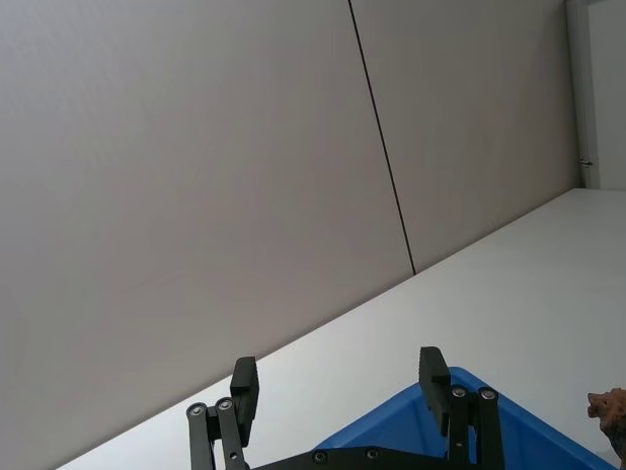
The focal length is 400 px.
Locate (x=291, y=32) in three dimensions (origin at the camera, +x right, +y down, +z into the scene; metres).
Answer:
(-0.027, -0.255, 0.500)

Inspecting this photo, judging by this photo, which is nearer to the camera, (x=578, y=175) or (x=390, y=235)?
(x=390, y=235)

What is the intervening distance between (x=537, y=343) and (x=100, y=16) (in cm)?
57.8

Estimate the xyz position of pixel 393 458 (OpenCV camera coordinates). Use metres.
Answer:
(0.024, 0.066, 0.117)

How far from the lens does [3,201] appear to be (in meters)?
0.382

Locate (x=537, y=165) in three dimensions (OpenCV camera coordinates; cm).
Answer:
(42.1, -13.0, 73.9)

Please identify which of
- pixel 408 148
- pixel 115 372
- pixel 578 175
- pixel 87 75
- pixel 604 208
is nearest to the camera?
pixel 87 75

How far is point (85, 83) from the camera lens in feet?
1.342

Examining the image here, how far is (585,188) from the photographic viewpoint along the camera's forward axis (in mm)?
786

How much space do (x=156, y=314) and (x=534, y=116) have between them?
702 mm

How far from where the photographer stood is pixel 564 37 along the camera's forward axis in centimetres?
70.6

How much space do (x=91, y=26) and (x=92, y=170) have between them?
147 mm

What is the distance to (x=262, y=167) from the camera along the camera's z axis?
1.643 ft

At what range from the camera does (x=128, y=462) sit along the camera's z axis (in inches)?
16.54

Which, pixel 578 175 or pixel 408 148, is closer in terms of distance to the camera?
pixel 408 148

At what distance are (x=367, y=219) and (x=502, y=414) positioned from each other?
348mm

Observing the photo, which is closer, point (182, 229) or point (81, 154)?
point (81, 154)

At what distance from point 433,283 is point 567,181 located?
415 mm

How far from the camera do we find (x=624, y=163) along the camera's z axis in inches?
27.54

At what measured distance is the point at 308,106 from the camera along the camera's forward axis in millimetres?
521

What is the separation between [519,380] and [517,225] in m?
0.394

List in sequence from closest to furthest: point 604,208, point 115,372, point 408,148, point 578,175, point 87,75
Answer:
point 87,75
point 115,372
point 408,148
point 604,208
point 578,175

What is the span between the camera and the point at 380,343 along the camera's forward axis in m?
0.503
